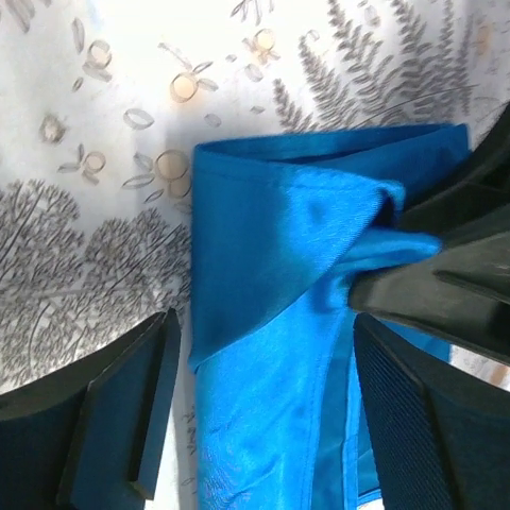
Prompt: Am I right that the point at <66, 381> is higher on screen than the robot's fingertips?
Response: No.

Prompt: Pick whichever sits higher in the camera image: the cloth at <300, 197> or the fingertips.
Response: The cloth at <300, 197> is higher in the camera image.

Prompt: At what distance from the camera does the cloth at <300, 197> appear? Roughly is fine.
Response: That's 13 centimetres.

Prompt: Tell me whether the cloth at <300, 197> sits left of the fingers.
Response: no

